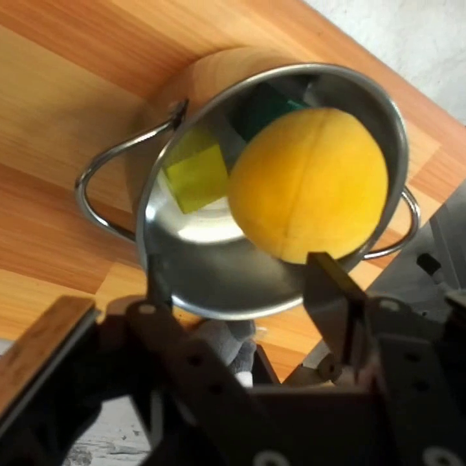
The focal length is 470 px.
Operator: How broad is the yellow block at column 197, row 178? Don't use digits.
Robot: Three centimetres.
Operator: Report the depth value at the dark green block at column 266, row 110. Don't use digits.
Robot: Twenty-four centimetres.
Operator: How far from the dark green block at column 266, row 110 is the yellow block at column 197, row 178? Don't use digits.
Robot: Five centimetres.
